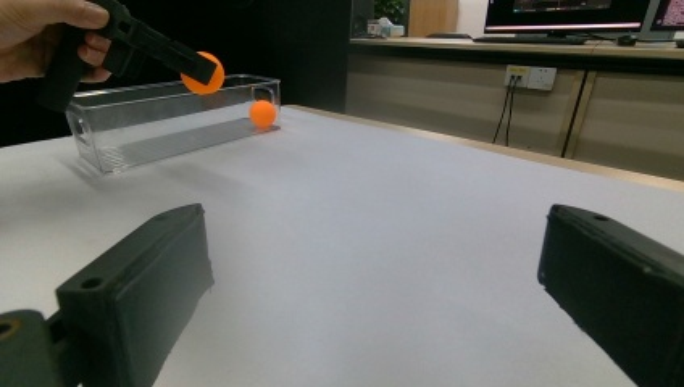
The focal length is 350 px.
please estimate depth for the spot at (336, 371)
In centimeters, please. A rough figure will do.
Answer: 17
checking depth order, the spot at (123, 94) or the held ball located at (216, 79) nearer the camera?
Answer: held ball located at (216, 79)
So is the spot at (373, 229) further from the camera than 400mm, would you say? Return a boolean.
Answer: False
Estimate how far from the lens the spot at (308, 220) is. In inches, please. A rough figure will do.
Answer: 12
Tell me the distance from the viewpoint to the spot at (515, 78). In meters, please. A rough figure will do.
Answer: 1.37
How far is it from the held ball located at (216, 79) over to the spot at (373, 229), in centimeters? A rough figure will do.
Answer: 21
